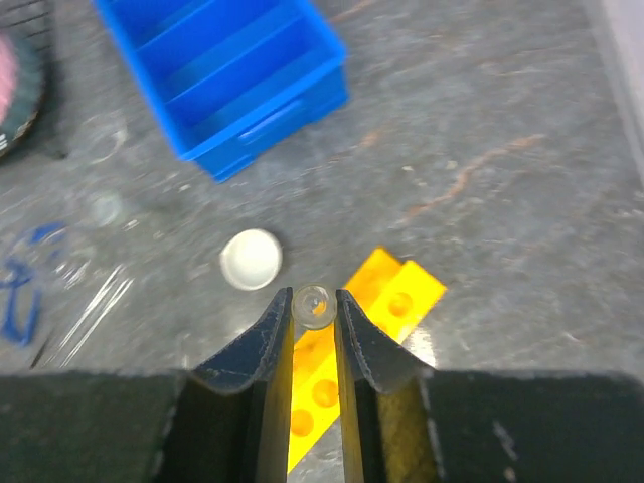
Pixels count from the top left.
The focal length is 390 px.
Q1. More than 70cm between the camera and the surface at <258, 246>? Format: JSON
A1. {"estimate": false}

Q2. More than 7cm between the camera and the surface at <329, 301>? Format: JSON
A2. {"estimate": true}

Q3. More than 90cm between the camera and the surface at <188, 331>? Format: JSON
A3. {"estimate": false}

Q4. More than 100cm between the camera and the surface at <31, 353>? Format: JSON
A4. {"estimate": false}

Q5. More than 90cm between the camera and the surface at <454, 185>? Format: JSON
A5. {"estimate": false}

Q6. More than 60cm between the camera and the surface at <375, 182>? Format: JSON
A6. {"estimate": false}

